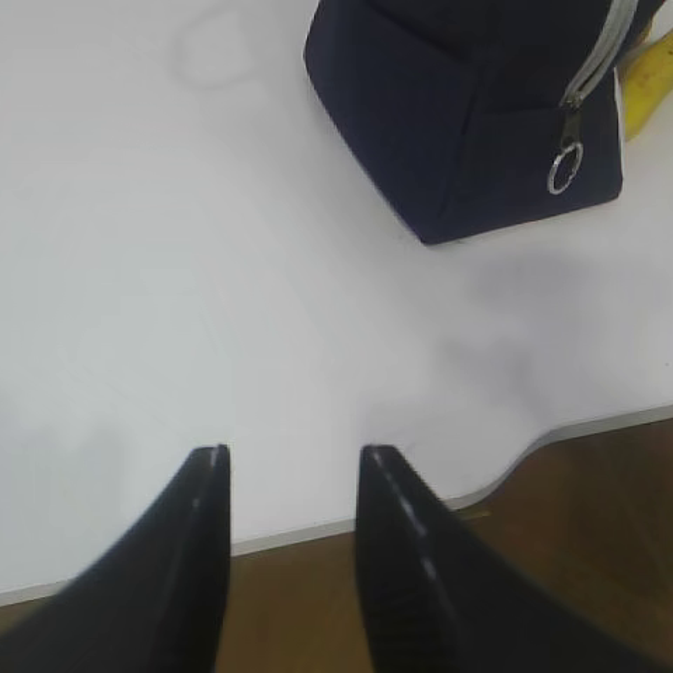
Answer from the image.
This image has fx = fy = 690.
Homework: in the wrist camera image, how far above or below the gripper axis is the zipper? 6.6 centimeters up
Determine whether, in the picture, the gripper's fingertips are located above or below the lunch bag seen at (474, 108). below
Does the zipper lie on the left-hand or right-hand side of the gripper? right
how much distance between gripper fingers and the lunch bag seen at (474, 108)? 30.5 centimeters
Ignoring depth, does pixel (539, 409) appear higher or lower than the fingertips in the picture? higher
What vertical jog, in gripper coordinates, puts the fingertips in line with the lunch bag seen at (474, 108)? 4.5 centimeters up
